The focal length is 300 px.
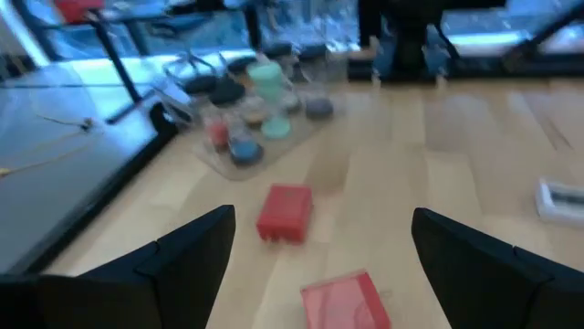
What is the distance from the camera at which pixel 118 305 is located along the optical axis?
4.9 cm

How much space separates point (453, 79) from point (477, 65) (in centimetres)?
4.3

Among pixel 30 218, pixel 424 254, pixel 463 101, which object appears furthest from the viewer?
pixel 30 218

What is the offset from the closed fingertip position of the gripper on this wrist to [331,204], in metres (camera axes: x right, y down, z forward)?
(0.030, 0.021, 0.216)

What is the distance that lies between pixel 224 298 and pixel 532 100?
488 millimetres

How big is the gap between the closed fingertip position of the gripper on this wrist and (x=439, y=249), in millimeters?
40

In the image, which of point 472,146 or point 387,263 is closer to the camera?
point 387,263

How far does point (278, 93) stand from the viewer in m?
0.405

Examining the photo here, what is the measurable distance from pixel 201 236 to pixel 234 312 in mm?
199

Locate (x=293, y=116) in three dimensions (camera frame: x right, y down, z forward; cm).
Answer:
(-0.2, -8.1, 47.1)

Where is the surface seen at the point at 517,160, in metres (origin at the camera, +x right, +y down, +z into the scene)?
(0.256, -0.008, 0.336)

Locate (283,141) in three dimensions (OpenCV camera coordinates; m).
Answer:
(-0.017, -0.038, 0.433)

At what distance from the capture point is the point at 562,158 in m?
0.328

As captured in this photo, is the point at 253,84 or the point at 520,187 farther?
the point at 253,84

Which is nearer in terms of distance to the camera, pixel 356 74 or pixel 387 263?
pixel 387 263

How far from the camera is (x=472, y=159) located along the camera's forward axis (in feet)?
1.141

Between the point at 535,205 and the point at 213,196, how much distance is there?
1.125 feet

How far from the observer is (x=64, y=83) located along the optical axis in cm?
330.0

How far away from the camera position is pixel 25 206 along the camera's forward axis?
1.732 meters

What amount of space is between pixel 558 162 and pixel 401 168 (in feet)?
0.553

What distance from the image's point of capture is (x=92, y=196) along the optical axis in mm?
363

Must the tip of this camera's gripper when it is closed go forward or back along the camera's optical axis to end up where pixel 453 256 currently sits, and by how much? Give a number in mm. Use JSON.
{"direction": "back", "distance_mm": 27}

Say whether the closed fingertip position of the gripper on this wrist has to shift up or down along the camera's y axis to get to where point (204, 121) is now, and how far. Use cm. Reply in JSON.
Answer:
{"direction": "up", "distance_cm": 7.7}

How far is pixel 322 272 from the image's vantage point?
26.3cm

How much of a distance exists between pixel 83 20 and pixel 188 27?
3.049ft

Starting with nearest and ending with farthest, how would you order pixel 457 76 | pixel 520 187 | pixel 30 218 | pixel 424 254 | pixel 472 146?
pixel 424 254 → pixel 520 187 → pixel 472 146 → pixel 457 76 → pixel 30 218

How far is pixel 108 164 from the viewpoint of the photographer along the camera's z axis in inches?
76.87
